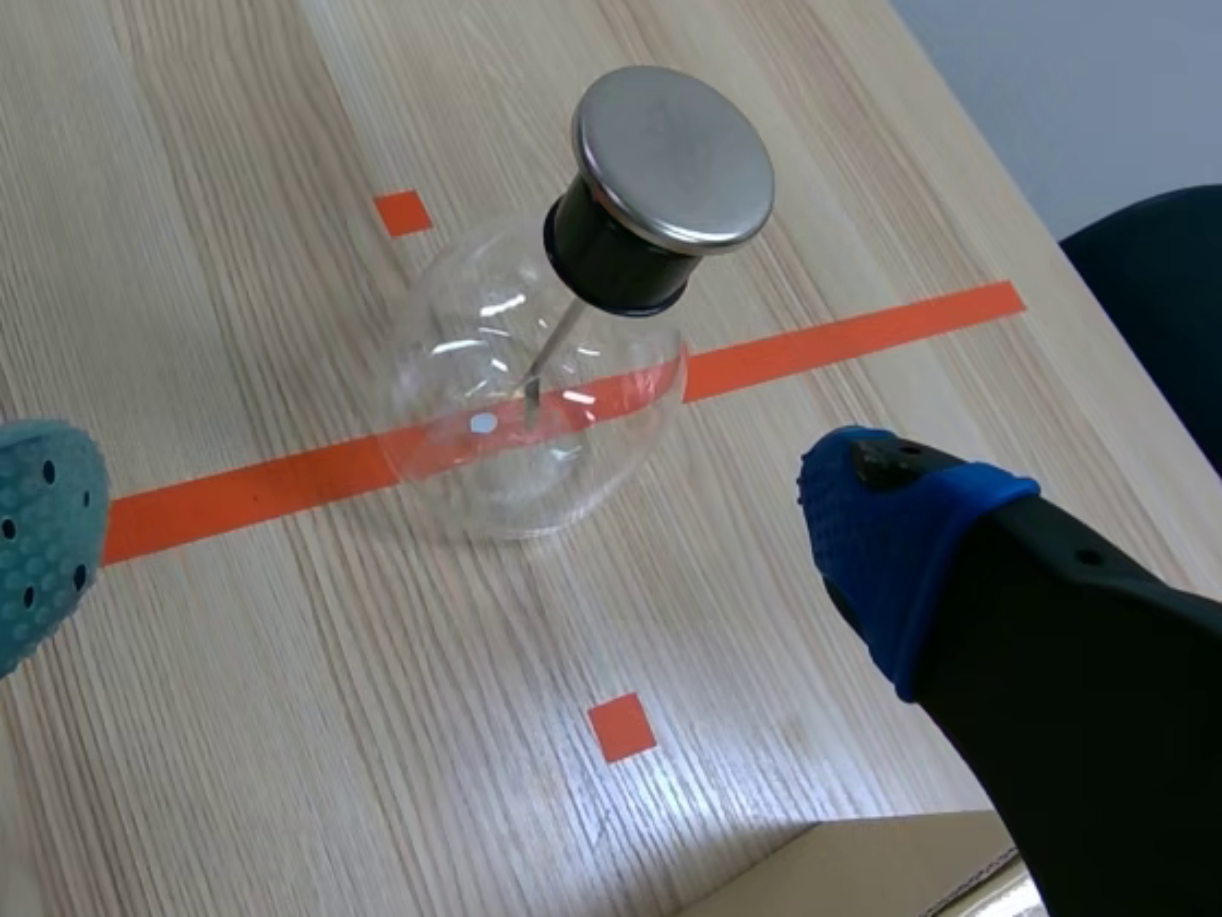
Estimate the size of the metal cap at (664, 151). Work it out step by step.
True size ≈ 5.1 cm
Opposite edges: (595, 82), (750, 237)
Size in pixels = √((750 − 595)² + (237 − 82)²) = 219 px
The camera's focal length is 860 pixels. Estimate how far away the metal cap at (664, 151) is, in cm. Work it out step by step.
Depth = focal length × true size / size in pixels = 860 × 5.1 / 219 = 20.0 cm
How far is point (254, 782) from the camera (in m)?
0.25
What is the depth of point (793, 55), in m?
0.48
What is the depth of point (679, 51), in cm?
45.4
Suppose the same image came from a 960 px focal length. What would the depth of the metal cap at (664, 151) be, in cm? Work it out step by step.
Depth = focal length × true size / size in pixels = 960 × 5.1 / 219 = 22.4 cm
